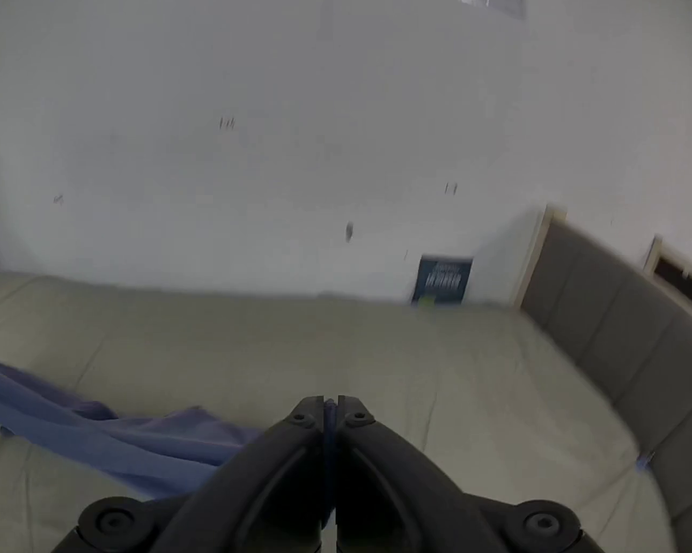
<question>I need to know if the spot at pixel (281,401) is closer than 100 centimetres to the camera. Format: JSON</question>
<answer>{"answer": true}</answer>
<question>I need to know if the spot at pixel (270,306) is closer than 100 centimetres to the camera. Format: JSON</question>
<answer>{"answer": true}</answer>
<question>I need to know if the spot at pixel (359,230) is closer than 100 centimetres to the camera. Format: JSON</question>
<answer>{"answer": true}</answer>
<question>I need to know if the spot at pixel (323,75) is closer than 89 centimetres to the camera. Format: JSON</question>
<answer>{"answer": true}</answer>
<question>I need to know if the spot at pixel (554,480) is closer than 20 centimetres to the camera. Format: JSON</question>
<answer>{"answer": false}</answer>
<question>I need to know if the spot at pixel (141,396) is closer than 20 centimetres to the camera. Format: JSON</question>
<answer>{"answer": false}</answer>
